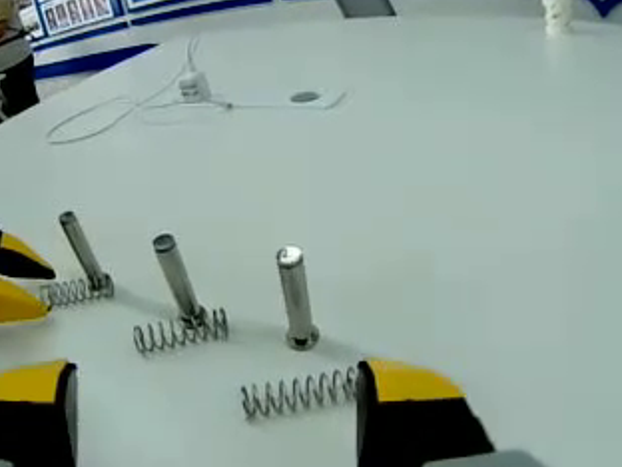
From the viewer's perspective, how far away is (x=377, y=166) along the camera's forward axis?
0.35 meters

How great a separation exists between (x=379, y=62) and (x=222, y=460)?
592 mm

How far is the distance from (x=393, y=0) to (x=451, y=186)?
1984 mm

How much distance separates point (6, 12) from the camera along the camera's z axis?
70.49 inches

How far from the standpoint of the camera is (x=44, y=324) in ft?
0.76

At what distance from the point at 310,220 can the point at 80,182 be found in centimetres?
27.1

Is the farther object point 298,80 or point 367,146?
point 298,80

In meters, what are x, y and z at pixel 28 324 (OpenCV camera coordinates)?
(-0.183, 0.069, 0.231)

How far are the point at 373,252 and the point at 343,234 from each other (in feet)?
0.09

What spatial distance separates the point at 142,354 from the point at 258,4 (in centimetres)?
242.9

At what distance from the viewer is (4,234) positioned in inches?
9.57

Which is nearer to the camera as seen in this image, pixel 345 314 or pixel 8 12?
pixel 345 314

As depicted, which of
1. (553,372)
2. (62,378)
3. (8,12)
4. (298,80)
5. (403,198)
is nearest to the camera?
(62,378)

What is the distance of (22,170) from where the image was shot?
46.0cm

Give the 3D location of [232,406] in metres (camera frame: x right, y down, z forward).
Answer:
(-0.033, 0.082, 0.184)

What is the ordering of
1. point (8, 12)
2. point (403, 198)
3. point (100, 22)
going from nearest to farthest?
point (403, 198) < point (8, 12) < point (100, 22)

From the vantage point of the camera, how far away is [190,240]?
0.970 ft

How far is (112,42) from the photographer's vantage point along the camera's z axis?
9.123 ft

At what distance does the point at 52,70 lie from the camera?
3.28 meters

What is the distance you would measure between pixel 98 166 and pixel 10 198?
0.12m

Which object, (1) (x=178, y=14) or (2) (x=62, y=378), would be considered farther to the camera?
(1) (x=178, y=14)

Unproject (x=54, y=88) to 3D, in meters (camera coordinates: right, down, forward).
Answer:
(-2.519, -1.404, 3.414)

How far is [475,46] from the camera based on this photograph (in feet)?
2.09
